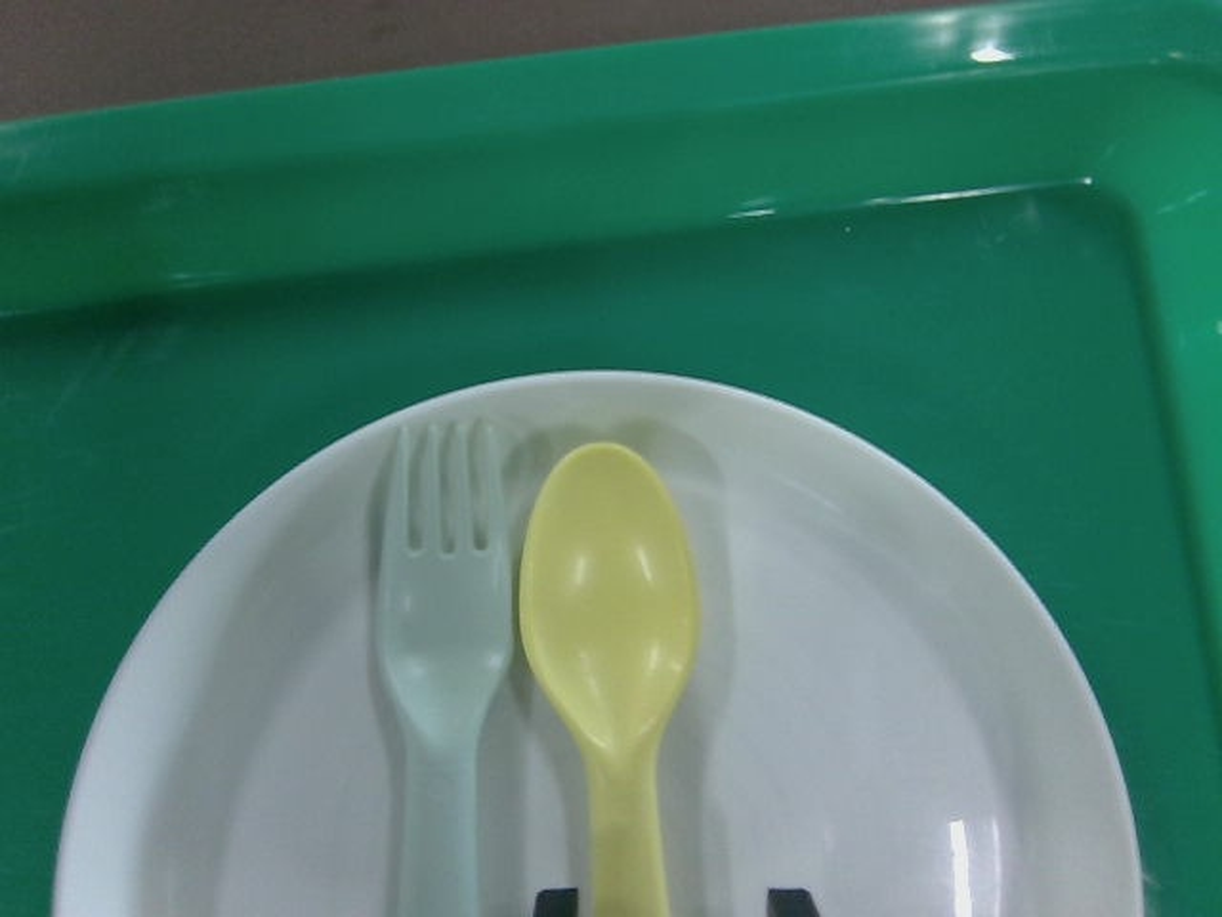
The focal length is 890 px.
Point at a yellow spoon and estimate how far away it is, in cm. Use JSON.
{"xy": [608, 581], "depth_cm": 16.1}
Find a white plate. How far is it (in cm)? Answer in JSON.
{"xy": [888, 744], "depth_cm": 16.7}
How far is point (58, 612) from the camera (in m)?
0.172
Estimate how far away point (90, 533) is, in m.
0.174
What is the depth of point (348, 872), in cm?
16.2
